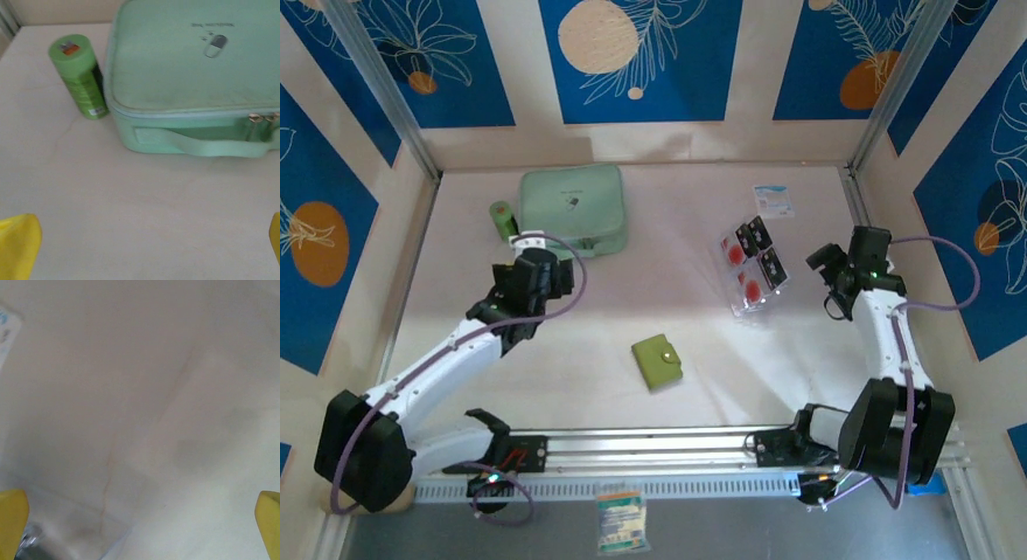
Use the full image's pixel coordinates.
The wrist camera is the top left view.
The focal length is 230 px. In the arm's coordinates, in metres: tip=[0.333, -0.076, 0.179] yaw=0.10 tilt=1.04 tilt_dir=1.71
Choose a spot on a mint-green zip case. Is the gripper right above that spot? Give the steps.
Mint-green zip case: pixel (221, 75)
Spot straight below the gripper: (166, 264)
Offset right in the image ≈ 0.068 m
Offset up in the image ≈ 0.166 m
Image right, in the arm's axes = (cos(yaw), sin(yaw)) = (cos(0.10), sin(0.10)) = (0.995, 0.100)
Image up, in the arm's axes = (-sin(yaw), cos(yaw)) = (-0.100, 0.995)
Move = offset right × image right + offset up × image up = 0.068 × (0.995, 0.100) + 0.166 × (-0.100, 0.995) = (0.051, 0.172) m
New position = tip + move = (0.333, -0.076) + (0.051, 0.172) = (0.384, 0.096) m
Length of the move = √(0.051² + 0.172²) = 0.179 m
Lined up (within 0.02 m)? 0.179 ≥ 0.02, so no
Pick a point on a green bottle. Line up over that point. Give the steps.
Green bottle: pixel (77, 75)
Spot straight below the gripper: (166, 264)
Offset right in the image ≈ -0.092 m
Offset up in the image ≈ 0.187 m
Image right, in the arm's axes = (cos(yaw), sin(yaw)) = (cos(0.10), sin(0.10)) = (0.995, 0.100)
Image up, in the arm's axes = (-sin(yaw), cos(yaw)) = (-0.100, 0.995)
Move = offset right × image right + offset up × image up = -0.092 × (0.995, 0.100) + 0.187 × (-0.100, 0.995) = (-0.110, 0.177) m
New position = tip + move = (0.333, -0.076) + (-0.110, 0.177) = (0.223, 0.101) m
Length of the move = √((-0.110)² + 0.177²) = 0.208 m
Lined up to begin with (within 0.02 m)? 0.208 ≥ 0.02, so no
